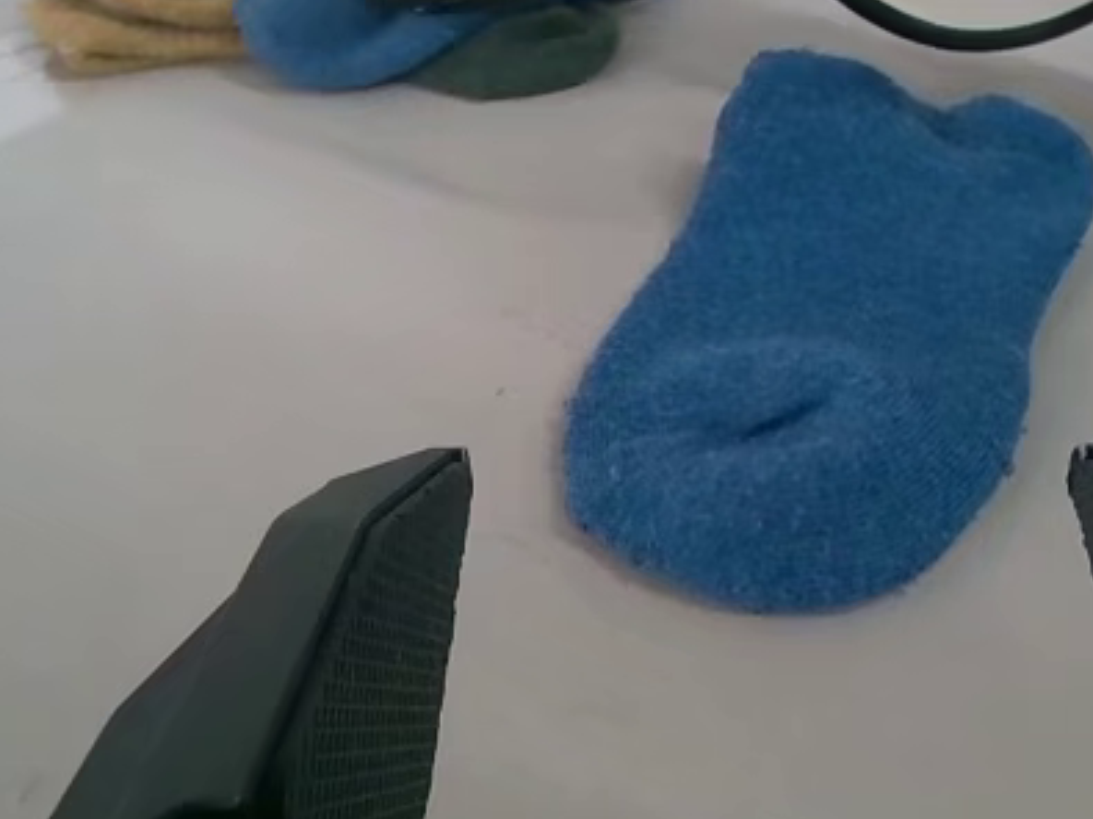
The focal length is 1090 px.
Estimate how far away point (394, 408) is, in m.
0.196
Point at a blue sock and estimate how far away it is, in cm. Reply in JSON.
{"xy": [795, 421], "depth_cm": 18.1}
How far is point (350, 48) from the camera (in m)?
0.301
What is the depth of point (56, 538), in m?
0.168
